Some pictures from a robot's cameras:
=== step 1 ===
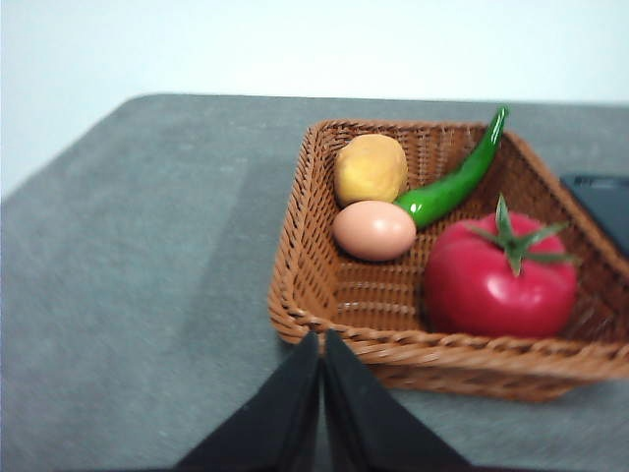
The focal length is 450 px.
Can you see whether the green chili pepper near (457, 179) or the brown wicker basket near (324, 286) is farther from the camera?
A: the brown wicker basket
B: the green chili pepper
B: the green chili pepper
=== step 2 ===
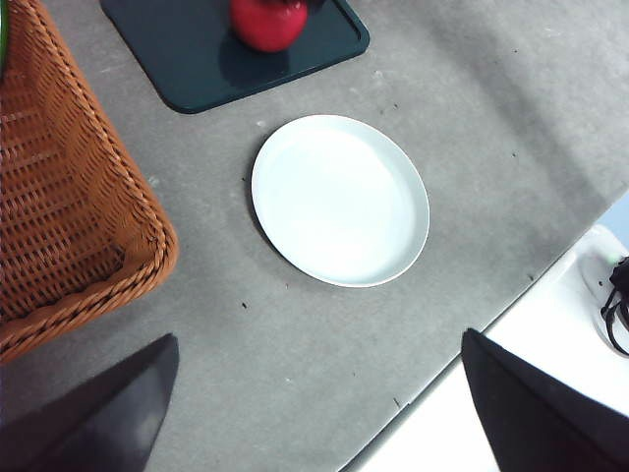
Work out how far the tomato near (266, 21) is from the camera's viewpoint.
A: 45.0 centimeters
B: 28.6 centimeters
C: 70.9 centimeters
A: 45.0 centimeters
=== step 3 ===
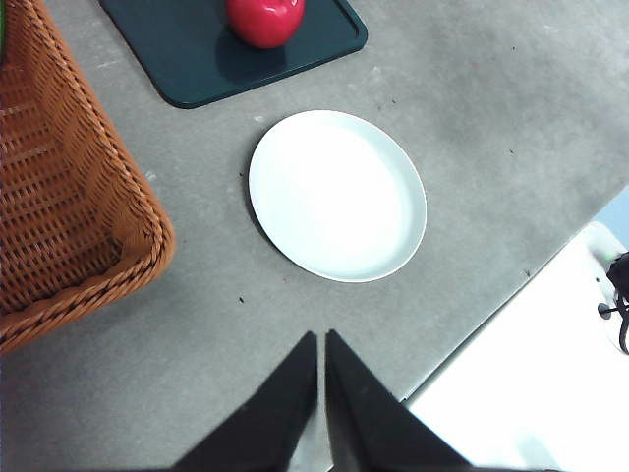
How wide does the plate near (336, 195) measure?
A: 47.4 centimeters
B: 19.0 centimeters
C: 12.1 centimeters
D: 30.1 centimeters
B: 19.0 centimeters
